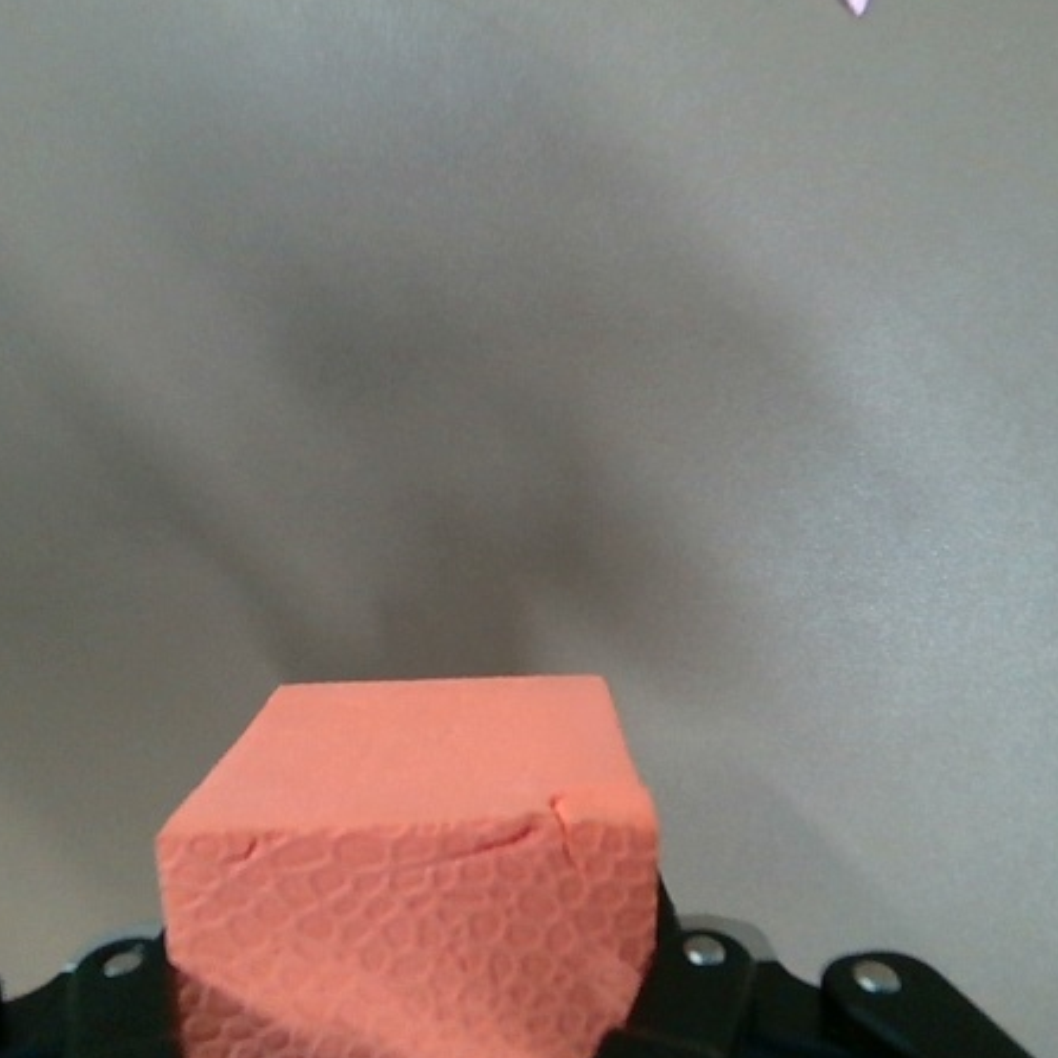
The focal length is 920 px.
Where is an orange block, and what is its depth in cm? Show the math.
Pixel: (411, 869)
Edge pixels: (162, 882), (653, 882)
Size in pixels = 653 - 162 = 491 px
Real size ≈ 5.8 cm
Distance = focal length · real size / size in pixels = 920 · 5.8 / 491 = 10.9 cm
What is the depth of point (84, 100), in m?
0.25
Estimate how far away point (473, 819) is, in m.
0.11
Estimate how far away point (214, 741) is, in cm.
26.3
